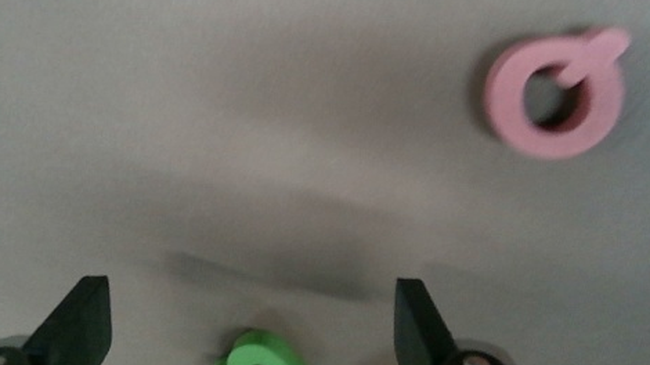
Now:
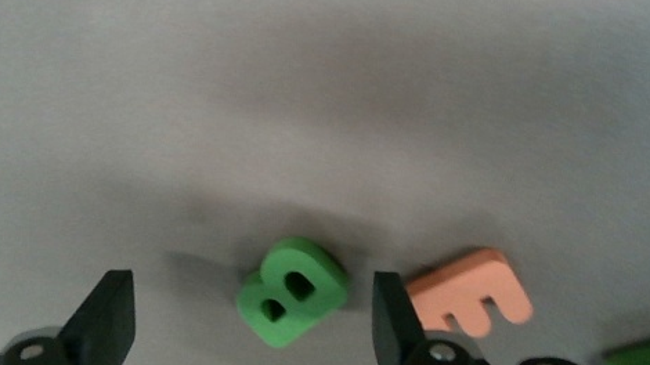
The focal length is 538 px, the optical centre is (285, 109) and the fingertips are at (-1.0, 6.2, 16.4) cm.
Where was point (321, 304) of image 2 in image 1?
out of view
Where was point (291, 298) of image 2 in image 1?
out of view
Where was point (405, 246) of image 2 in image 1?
[361, 355]
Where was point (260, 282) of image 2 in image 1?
out of view
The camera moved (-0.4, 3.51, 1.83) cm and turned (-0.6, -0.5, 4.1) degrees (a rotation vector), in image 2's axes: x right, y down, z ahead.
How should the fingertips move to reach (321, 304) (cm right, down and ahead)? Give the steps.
In image 1: out of view, so can't triangulate
Depth: about 15.6 cm
Right of the camera = (x - centre x) * depth / focal length = (321 - 285) * 15.6 / 538 = 1.0 cm
Down from the camera = (y - centre y) * depth / focal length = (304 - 109) * 15.6 / 538 = 5.7 cm
From the fingertips = (right, down, depth) - fingertips = (1.0, 5.7, 15.6) - (-1.0, 6.2, 16.4) = (2.0, -0.5, -0.8) cm
Between the fingers? maybe
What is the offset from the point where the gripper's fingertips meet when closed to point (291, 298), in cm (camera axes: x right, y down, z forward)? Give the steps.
In image 1: out of view, so can't triangulate
Depth: about 15.7 cm
Right of the camera = (x - centre x) * depth / focal length = (291 - 285) * 15.7 / 538 = 0.2 cm
Down from the camera = (y - centre y) * depth / focal length = (298 - 109) * 15.7 / 538 = 5.5 cm
From the fingertips = (right, down, depth) - fingertips = (0.2, 5.5, 15.7) - (-1.0, 6.2, 16.4) = (1.2, -0.7, -0.7) cm
Between the fingers? yes
